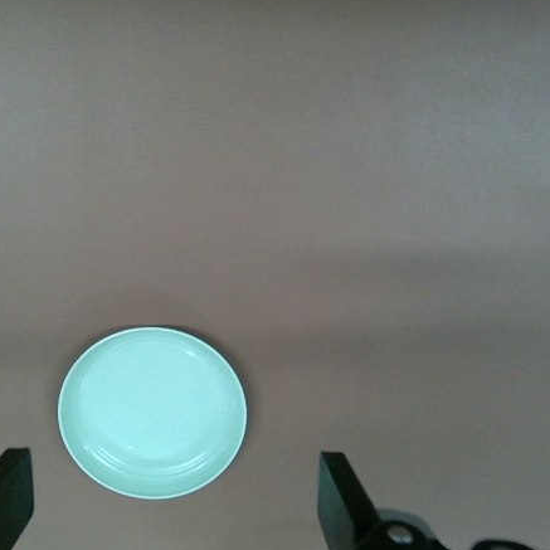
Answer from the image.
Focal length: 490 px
Q1. am i left of the green plate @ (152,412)
A1. no

Q2. In the direction the gripper is pointing, how far off is the green plate?
A2. about 357 mm

